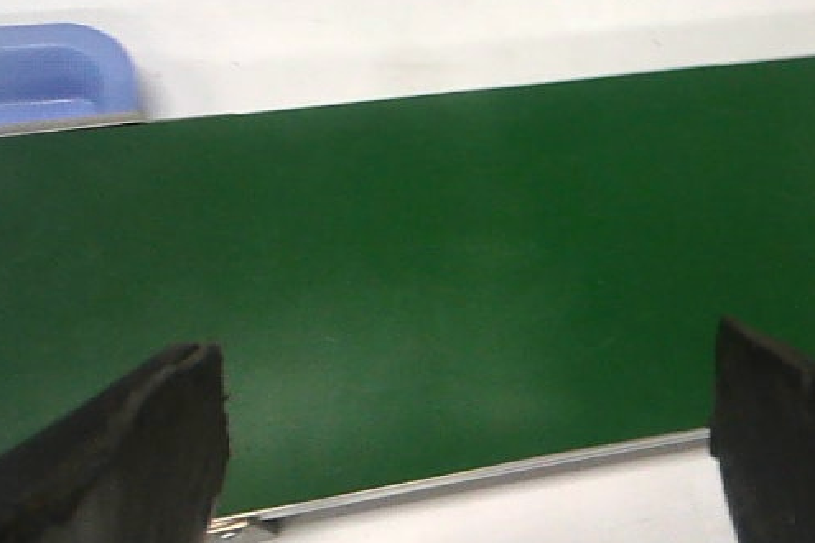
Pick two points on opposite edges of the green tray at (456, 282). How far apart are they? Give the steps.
Physical size ≈ 14.7 cm
Opposite edges: (449, 95), (486, 465)
Apparent size = √((486 − 449)² + (465 − 95)²) = 372 px
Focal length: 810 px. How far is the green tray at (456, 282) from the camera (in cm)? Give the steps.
Depth = focal length × physical size ÷ apparent size = 810 × 14.7 ÷ 372 = 32.0 cm
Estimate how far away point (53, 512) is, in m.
0.069
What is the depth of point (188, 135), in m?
0.317
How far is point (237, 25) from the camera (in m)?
0.419
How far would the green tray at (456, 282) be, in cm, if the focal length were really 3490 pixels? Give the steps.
Depth = focal length × physical size ÷ apparent size = 3490 × 14.7 ÷ 372 = 137.9 cm
